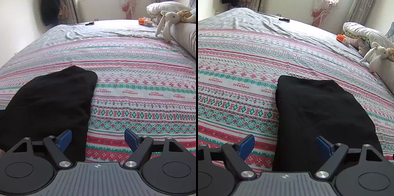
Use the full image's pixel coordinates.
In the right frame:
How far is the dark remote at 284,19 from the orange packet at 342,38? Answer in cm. about 61.0 cm
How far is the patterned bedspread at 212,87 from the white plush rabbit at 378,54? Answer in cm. about 92.9 cm
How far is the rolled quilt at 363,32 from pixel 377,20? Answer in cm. about 134.2 cm
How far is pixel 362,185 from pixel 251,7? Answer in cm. about 259.3 cm
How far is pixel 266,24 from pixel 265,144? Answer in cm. about 85.0 cm
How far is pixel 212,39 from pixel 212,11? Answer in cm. about 176.1 cm
